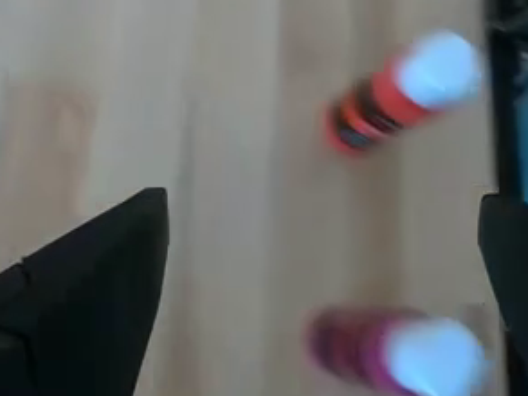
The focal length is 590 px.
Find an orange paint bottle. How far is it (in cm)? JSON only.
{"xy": [426, 80], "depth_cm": 23.8}
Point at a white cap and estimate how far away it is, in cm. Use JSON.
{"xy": [435, 353], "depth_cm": 20.0}
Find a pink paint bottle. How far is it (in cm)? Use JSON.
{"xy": [399, 351], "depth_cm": 20.8}
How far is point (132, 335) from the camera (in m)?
0.088
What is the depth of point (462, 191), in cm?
34.0
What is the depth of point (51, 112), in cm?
27.8
